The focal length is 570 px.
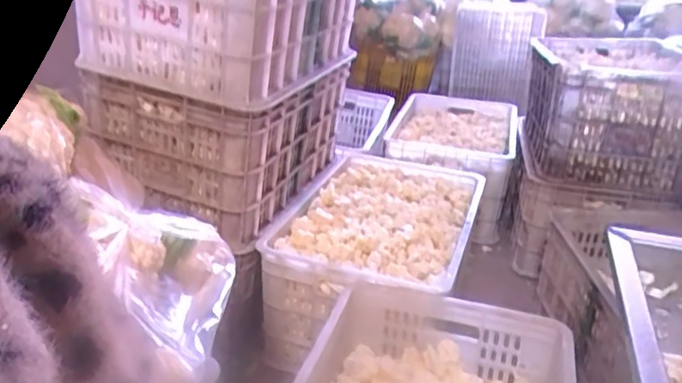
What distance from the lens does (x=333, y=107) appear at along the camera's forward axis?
133.7 centimetres

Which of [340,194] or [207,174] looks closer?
[207,174]

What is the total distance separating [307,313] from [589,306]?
521 mm

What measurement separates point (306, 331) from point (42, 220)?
972 mm

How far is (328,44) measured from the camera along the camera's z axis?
121.2 cm

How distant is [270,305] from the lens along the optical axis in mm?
1140

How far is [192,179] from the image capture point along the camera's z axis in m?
1.027

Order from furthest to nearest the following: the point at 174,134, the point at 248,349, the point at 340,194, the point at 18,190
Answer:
1. the point at 340,194
2. the point at 248,349
3. the point at 174,134
4. the point at 18,190

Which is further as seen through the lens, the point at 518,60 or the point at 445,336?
the point at 518,60

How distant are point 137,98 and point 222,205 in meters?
0.237

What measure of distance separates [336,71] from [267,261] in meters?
0.463

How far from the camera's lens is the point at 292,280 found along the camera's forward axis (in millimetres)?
1066

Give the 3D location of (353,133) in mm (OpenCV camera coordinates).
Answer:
(47, -217, 2143)

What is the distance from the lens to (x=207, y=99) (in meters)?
0.941

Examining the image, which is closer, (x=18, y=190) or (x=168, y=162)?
(x=18, y=190)

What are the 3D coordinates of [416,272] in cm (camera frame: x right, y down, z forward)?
(13.8, 14.9, 105.2)

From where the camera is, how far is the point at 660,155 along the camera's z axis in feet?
4.166

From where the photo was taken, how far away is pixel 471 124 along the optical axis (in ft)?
6.163

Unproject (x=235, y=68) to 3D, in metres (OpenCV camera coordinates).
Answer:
(-0.166, -0.194, 0.901)

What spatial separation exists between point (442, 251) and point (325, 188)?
13.03 inches

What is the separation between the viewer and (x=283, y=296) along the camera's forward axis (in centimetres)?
108.9

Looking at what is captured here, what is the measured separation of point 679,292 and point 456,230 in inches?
20.14

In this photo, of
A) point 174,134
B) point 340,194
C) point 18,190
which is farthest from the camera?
point 340,194
